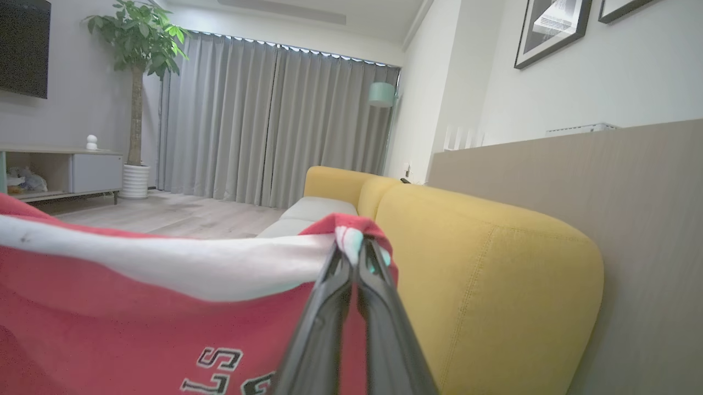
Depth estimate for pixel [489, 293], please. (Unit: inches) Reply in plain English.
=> Relative to the camera, pixel [489, 293] sits at a depth of 19.5 in.
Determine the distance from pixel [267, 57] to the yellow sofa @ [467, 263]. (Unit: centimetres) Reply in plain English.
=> The actual distance between pixel [267, 57] and the yellow sofa @ [467, 263] is close to 373.3 cm.
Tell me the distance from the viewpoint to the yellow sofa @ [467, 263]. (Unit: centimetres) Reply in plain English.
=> In this image, the depth of the yellow sofa @ [467, 263] is roughly 52.5 cm.
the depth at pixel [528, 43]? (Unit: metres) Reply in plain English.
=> Relative to the camera, pixel [528, 43] sits at a depth of 1.283 m.
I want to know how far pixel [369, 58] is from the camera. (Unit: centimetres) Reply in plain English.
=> From the lens, pixel [369, 58] is about 333.1 cm away.
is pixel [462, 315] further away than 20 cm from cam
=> Yep.
